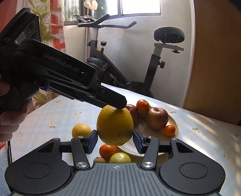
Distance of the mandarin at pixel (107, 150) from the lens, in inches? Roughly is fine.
9 in.
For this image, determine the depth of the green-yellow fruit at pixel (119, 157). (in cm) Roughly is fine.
21 cm.
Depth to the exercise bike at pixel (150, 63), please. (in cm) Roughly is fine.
73 cm.
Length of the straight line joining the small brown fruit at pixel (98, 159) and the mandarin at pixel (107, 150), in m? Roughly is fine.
0.03 m.
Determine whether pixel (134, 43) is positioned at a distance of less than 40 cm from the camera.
No.
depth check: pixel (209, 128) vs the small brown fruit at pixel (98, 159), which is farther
Pixel (209, 128).
